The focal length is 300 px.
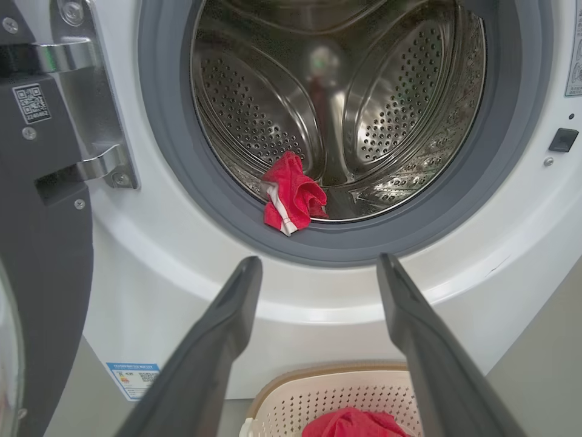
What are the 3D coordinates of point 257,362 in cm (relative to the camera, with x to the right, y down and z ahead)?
(-4.7, 20.3, 41.3)

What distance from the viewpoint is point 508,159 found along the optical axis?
10.18 inches

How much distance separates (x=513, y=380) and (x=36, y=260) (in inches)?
29.18

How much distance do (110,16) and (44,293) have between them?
7.71 inches

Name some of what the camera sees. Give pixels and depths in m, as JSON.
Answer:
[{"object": "grey gasket", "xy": [361, 244], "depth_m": 0.334}]

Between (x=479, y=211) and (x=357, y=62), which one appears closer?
(x=479, y=211)

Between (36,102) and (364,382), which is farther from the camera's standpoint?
(364,382)

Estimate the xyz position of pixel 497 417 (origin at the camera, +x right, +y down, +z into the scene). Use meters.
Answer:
(0.037, 0.036, 0.046)

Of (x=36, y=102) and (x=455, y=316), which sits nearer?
(x=36, y=102)

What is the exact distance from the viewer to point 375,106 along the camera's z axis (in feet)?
1.867

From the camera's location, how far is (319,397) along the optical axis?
16.64 inches

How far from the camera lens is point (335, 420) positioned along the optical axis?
352 mm

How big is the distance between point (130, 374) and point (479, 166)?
52.5cm

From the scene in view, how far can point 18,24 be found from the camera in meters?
0.174

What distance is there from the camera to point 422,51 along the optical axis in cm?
51.0

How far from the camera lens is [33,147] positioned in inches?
7.64

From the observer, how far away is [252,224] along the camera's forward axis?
0.316 meters

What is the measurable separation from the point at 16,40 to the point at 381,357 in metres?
0.478
